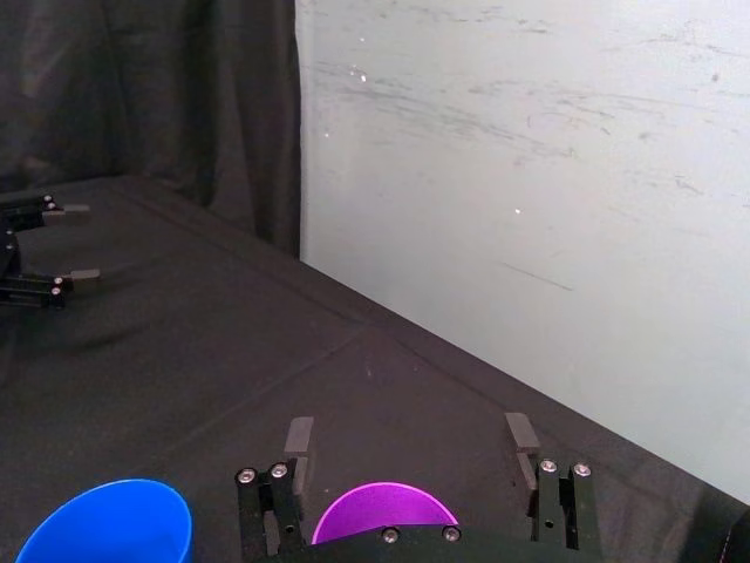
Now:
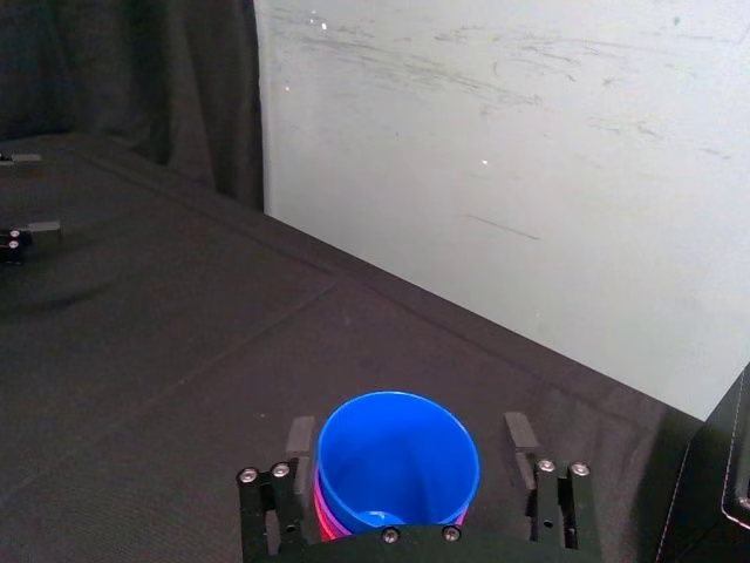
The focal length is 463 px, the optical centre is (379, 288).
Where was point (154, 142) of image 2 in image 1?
[199, 184]
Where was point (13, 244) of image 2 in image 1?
[55, 291]
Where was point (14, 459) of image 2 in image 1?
[35, 501]
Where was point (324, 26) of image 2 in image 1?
[363, 78]
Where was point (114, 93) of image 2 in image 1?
[165, 140]
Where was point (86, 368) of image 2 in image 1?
[112, 411]
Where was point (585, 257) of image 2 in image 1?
[621, 311]
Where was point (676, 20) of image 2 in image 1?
[715, 77]
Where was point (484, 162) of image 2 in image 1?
[517, 211]
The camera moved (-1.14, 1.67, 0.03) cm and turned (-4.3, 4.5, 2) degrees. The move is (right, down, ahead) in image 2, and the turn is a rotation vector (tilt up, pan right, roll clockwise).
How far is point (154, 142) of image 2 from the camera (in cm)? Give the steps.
Match in image 1: (199, 184)
Lens distortion: small
Corrected for the turn = (199, 184) rotated by (4.3, -4.5, -2) degrees = (147, 150)
Parallax in y = 150 − 142 = 8 px, too small to triangulate
Depth ≈ 82.2 cm
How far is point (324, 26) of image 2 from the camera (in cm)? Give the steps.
Match in image 1: (363, 78)
Lens distortion: small
Corrected for the turn = (363, 78) rotated by (4.3, -4.5, -2) degrees = (317, 34)
Parallax in y = 34 − 26 = 8 px, too small to triangulate
Depth ≈ 74.4 cm
